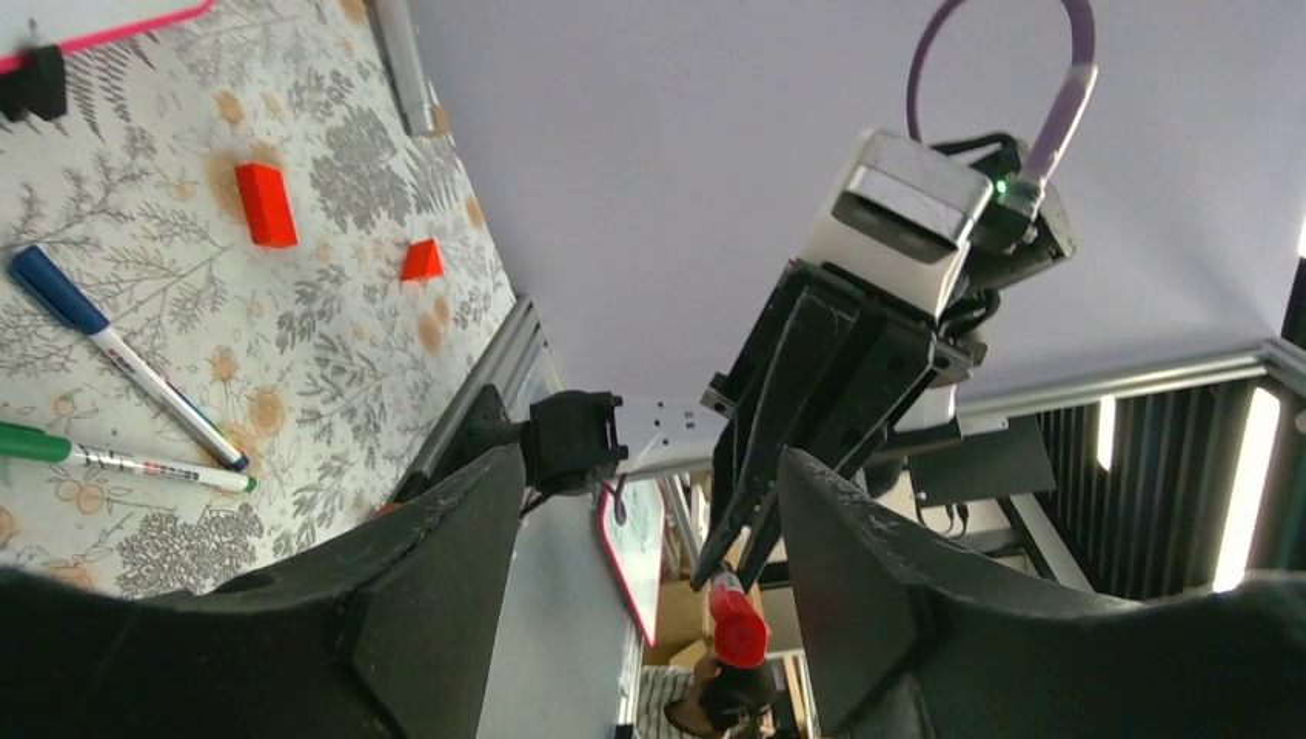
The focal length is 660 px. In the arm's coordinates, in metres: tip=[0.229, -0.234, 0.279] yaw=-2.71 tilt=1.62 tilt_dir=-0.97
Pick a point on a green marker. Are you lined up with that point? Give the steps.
Green marker: at (107, 459)
Where the gripper would land, going straight down: left of the picture
Error right in the picture ≈ 0.031 m
Error up in the picture ≈ 0.098 m
Picture right, in the arm's axes = (cos(yaw), sin(yaw)) = (cos(-2.71), sin(-2.71)) = (-0.908, -0.418)
Picture up, in the arm's axes = (-sin(yaw), cos(yaw)) = (0.418, -0.908)
Move = error right × picture right + error up × picture up = 0.031 × (-0.908, -0.418) + 0.098 × (0.418, -0.908) = (0.013, -0.102) m
Goal = tip + move = (0.229, -0.234) + (0.013, -0.102) = (0.242, -0.336) m
Length of the move = √(0.013² + (-0.102)²) = 0.103 m
Lined up (within 0.02 m)? 0.103 ≥ 0.02, so no
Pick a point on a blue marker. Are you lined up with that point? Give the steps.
Blue marker: at (123, 356)
Where the gripper would land, going straight down: left of the picture
Error right in the picture ≈ 0.005 m
Error up in the picture ≈ 0.142 m
Picture right, in the arm's axes = (cos(yaw), sin(yaw)) = (cos(-2.71), sin(-2.71)) = (-0.908, -0.418)
Picture up, in the arm's axes = (-sin(yaw), cos(yaw)) = (0.418, -0.908)
Move = error right × picture right + error up × picture up = 0.005 × (-0.908, -0.418) + 0.142 × (0.418, -0.908) = (0.055, -0.131) m
Goal = tip + move = (0.229, -0.234) + (0.055, -0.131) = (0.284, -0.365) m
Length of the move = √(0.055² + (-0.131)²) = 0.142 m
Lined up (within 0.02 m)? 0.142 ≥ 0.02, so no
